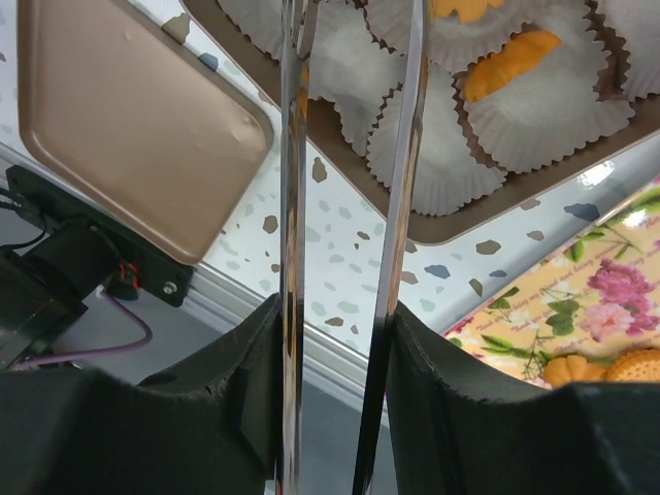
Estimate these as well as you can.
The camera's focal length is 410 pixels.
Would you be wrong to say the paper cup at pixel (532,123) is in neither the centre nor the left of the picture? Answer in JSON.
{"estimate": "no"}
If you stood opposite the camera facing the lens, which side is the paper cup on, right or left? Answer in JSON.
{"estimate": "left"}
